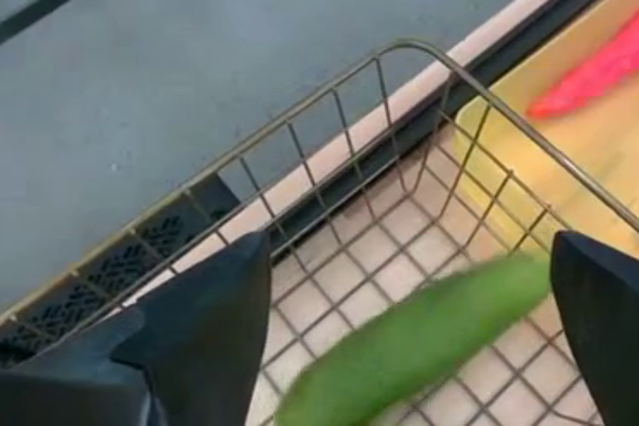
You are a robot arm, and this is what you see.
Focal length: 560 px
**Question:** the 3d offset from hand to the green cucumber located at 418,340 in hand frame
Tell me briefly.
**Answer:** It needs 20 millimeters to the right, 135 millimeters down and 150 millimeters forward.

